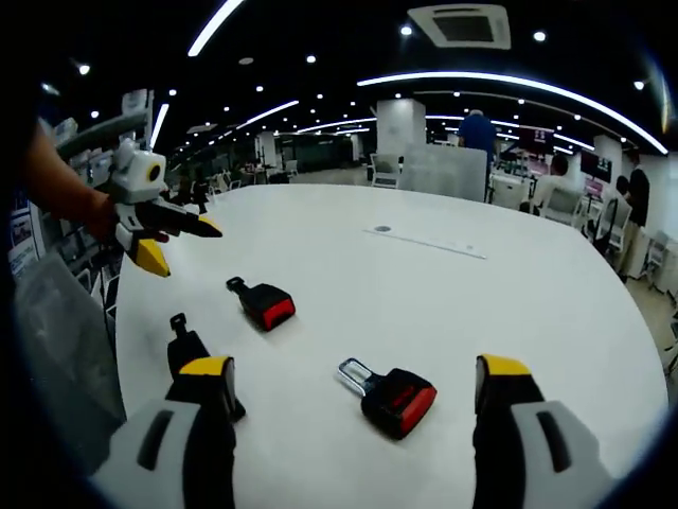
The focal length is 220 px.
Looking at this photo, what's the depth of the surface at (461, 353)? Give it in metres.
I'd say 0.200 metres.
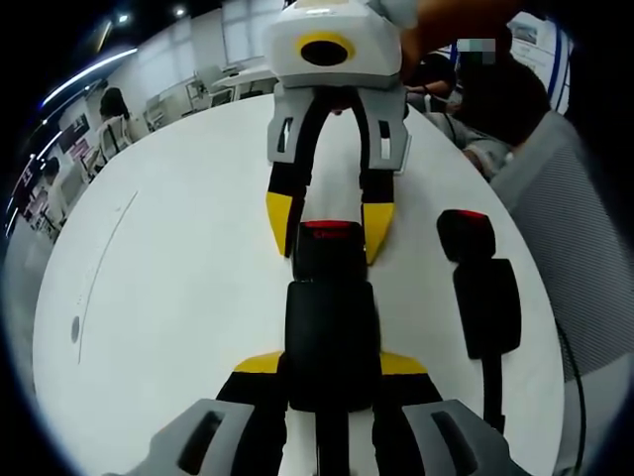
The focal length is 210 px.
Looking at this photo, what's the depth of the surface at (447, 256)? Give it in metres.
I'd say 0.160 metres.
